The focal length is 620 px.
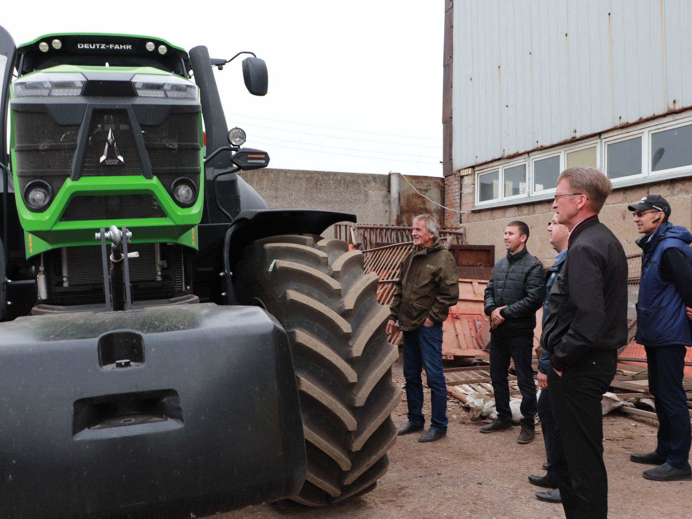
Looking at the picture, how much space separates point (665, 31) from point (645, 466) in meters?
6.32

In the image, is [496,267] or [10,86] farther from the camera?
[496,267]

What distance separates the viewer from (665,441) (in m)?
4.38

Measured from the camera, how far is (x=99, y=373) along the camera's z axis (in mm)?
2000

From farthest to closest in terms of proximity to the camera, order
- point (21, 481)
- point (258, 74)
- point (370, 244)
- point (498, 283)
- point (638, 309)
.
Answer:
point (370, 244)
point (498, 283)
point (638, 309)
point (258, 74)
point (21, 481)

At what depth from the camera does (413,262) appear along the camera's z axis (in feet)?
17.8

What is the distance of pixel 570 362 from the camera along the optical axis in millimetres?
2965

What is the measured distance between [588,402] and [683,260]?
6.15ft

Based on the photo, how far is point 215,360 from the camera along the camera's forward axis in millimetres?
2135

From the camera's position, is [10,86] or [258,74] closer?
[10,86]

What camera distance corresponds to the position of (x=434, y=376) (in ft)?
16.8

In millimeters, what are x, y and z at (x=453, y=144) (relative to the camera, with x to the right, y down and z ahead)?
(2190, -2345, 12818)

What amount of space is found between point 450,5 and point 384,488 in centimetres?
1118

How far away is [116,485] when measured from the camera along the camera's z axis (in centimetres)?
194

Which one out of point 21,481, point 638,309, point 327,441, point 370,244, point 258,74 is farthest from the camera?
point 370,244

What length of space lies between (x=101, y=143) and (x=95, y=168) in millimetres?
117

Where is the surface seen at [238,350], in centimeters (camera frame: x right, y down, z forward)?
(-37, 32, 218)

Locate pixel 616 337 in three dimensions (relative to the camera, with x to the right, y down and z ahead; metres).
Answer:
(1.30, 0.37, 3.01)

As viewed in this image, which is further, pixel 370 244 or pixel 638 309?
pixel 370 244

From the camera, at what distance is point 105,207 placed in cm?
287

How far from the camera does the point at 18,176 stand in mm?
2858

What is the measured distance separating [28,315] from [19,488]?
1.33 m

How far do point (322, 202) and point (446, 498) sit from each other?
982cm
